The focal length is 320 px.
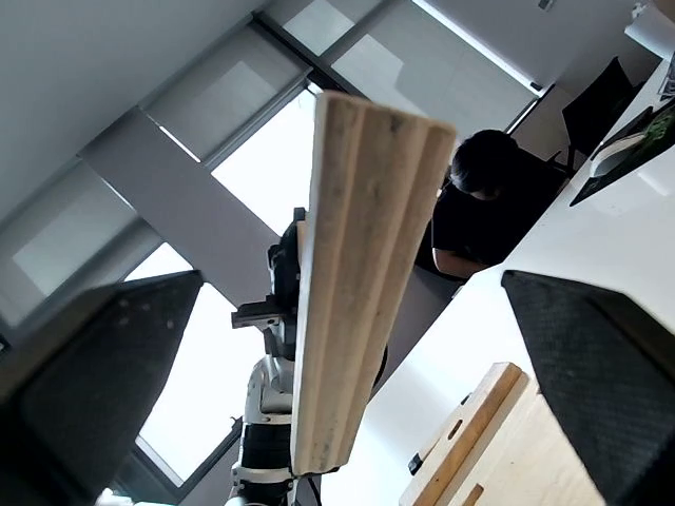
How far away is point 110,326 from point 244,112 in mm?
2453

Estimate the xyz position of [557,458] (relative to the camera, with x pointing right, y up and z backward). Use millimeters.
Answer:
(151, -134, -225)

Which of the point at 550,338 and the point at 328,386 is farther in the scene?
the point at 328,386

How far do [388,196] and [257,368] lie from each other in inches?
11.51

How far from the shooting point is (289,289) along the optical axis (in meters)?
0.29

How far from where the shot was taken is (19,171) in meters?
1.77

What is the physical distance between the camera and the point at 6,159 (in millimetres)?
1663

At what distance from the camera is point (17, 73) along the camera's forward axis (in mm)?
1402

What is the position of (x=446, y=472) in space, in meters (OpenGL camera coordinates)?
(0.117, -0.230, -0.361)

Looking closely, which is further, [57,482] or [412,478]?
[412,478]

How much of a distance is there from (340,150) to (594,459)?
0.299 ft

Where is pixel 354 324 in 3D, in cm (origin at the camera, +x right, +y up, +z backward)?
(0.5, -2.2, -12.8)

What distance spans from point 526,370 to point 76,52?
2.23 m

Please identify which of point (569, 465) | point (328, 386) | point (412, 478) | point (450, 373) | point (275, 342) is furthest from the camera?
point (450, 373)

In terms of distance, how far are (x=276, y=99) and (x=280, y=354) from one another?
7.510 feet

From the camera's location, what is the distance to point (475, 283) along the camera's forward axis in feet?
3.00

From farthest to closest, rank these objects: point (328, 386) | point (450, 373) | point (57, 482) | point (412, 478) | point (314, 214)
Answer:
1. point (450, 373)
2. point (412, 478)
3. point (328, 386)
4. point (314, 214)
5. point (57, 482)

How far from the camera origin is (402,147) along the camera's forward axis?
0.09 metres

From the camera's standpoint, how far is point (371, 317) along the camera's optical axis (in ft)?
0.42

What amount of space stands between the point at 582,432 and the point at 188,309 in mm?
93

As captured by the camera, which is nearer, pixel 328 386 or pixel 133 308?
pixel 133 308

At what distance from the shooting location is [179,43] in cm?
191.8

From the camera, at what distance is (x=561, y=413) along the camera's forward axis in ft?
0.23
